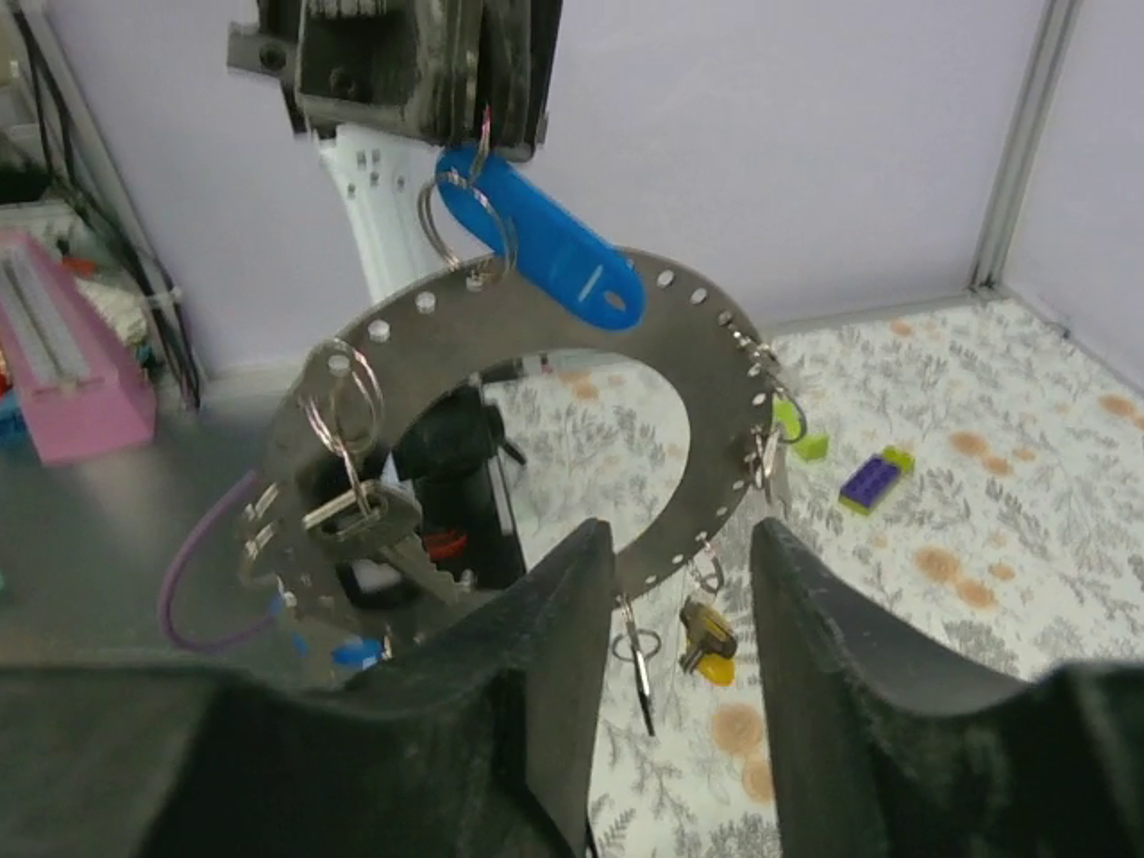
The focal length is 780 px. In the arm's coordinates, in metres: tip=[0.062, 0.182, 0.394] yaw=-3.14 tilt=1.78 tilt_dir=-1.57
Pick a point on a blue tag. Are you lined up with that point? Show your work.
Blue tag: at (547, 256)
Spot straight below the gripper: below the picture
Error right in the picture ≈ -0.027 m
Error up in the picture ≈ 0.037 m
Picture right, in the arm's axes = (cos(yaw), sin(yaw)) = (cos(-3.14), sin(-3.14)) = (-1.000, -0.002)
Picture up, in the arm's axes = (-sin(yaw), cos(yaw)) = (0.002, -1.000)
Move = error right × picture right + error up × picture up = -0.027 × (-1.000, -0.002) + 0.037 × (0.002, -1.000) = (0.027, -0.037) m
Target = tip + move = (0.062, 0.182) + (0.027, -0.037) = (0.089, 0.145) m
Distance to move = √(0.027² + (-0.037)²) = 0.046 m
Lined up (within 0.02 m)? 0.046 ≥ 0.02, so no
